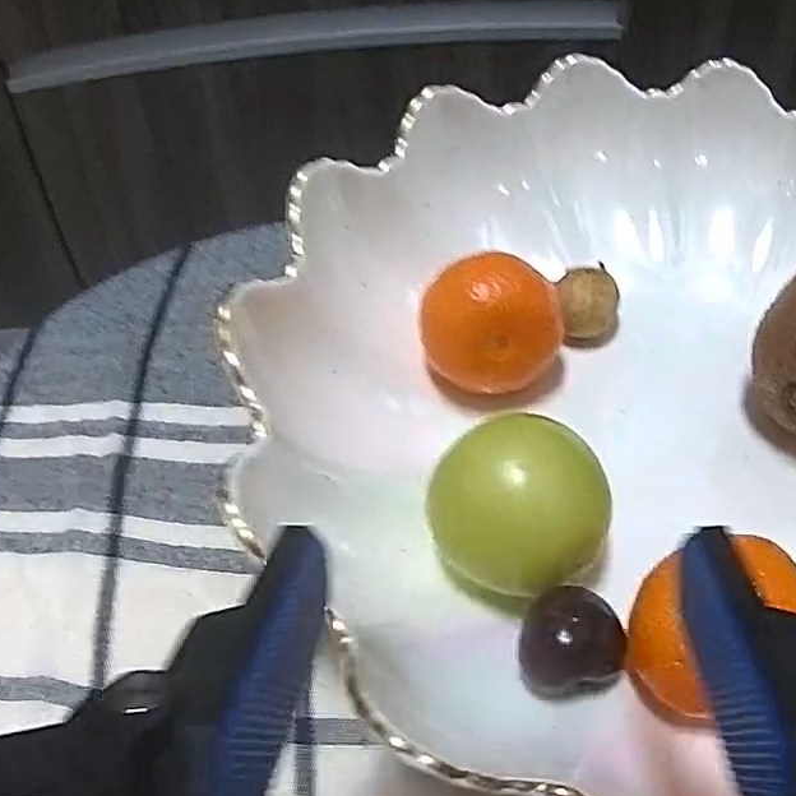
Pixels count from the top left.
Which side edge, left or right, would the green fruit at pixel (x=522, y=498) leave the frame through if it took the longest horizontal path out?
Left.
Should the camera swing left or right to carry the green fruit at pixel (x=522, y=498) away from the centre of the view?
Left.
